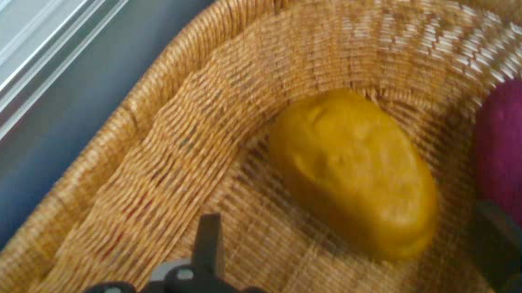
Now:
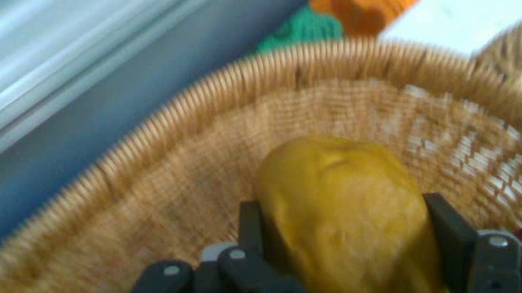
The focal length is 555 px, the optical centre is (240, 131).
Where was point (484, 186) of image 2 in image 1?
[452, 66]
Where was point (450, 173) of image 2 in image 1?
[421, 61]
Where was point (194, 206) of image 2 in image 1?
[208, 134]
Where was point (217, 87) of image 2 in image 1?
[210, 22]
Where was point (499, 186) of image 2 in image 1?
[465, 62]
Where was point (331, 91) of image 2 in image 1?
[306, 7]
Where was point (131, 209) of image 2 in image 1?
[152, 144]
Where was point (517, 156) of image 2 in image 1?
[476, 30]
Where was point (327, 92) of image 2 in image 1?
[302, 9]
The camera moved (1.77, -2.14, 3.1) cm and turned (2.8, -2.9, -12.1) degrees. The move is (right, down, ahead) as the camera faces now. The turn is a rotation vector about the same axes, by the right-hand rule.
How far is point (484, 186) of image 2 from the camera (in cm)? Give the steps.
In image 1: (452, 66)
Lens distortion: small
Without the rotation = (452, 66) rotated by (-2.8, 2.9, 12.1) degrees = (490, 142)
Disparity in y = 142 − 186 = -44 px
Pixels from centre = 142 − 131 = 11 px
Depth = (focal length × move down − pixels from centre × move ahead) / disparity = (555 × (-2.14) − 11 × 3.1) / (-44) = (-1187.7 − 34.1) / (-44) = -1221.8 / (-44) = 27.8 cm
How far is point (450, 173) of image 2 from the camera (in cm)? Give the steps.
In image 1: (421, 61)
Lens distortion: small
Without the rotation = (421, 61) rotated by (-2.8, 2.9, 12.1) degrees = (460, 130)
Disparity in y = 130 − 173 = -43 px
Pixels from centre = 130 − 131 = -1 px
Depth = (focal length × move down − pixels from centre × move ahead) / disparity = (555 × (-2.14) − (-1) × 3.1) / (-43) = (-1187.7 − (-3.1)) / (-43) = -1184.6 / (-43) = 27.5 cm
